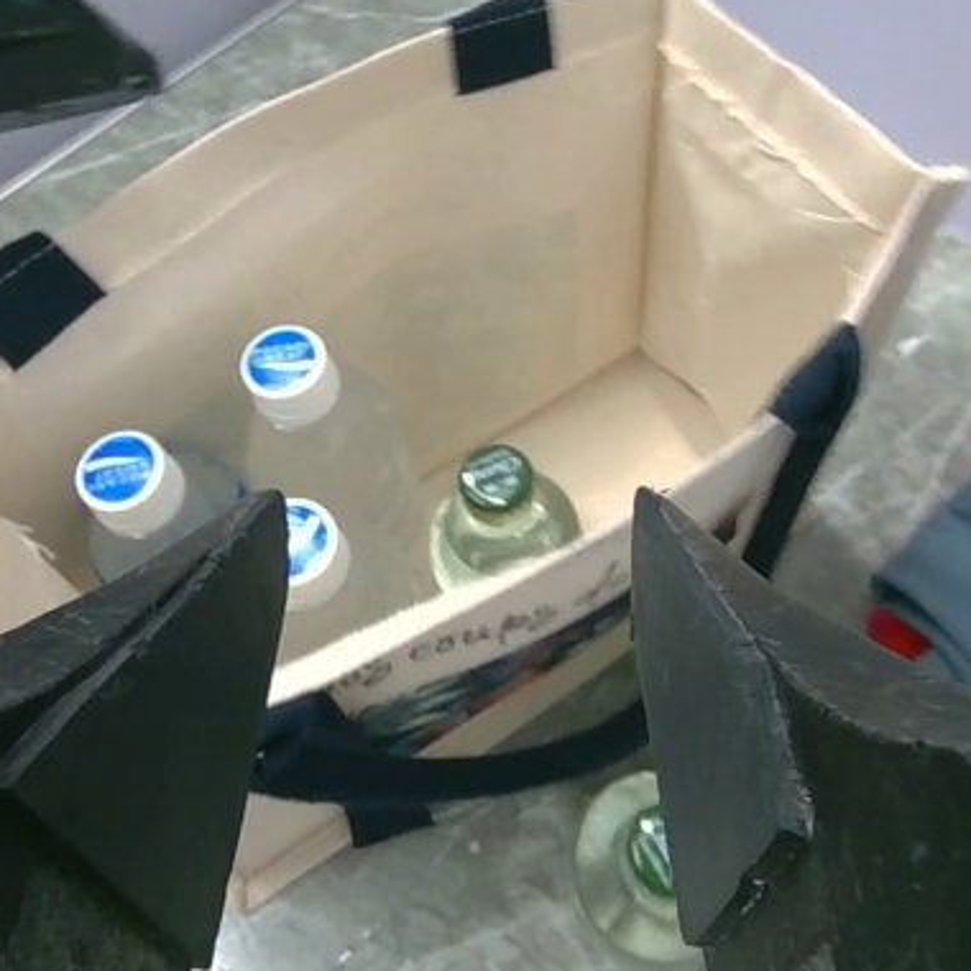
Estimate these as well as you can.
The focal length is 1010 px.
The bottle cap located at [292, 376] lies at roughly 0.343 m from the camera.
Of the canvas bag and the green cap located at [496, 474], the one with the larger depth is the canvas bag.
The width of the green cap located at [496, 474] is 0.027 m.
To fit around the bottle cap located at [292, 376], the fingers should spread 0.030 m.
